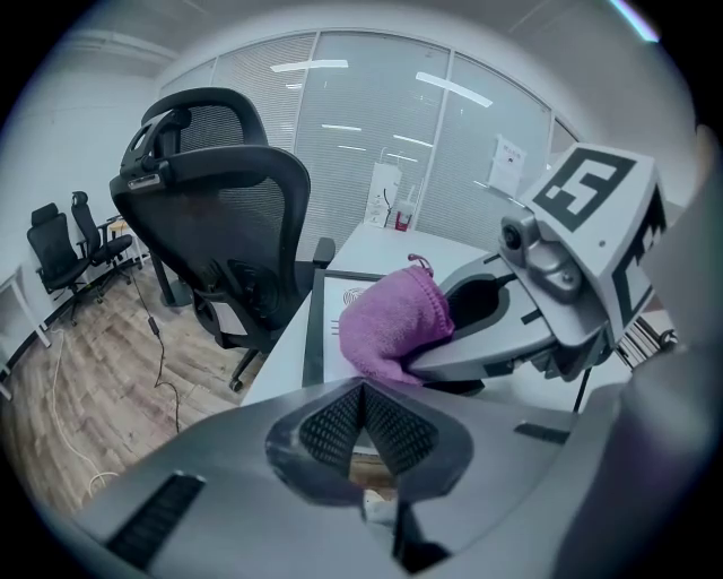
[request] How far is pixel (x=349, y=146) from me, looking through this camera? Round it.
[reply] 108 cm.
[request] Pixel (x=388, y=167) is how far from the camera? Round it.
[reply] 63 cm.
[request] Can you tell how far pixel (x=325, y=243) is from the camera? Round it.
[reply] 80 cm.
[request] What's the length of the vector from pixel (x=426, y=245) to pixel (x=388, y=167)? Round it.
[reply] 38 cm.
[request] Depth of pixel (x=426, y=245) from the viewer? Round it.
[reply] 61 cm.
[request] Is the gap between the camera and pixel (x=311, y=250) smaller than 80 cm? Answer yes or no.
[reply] No.
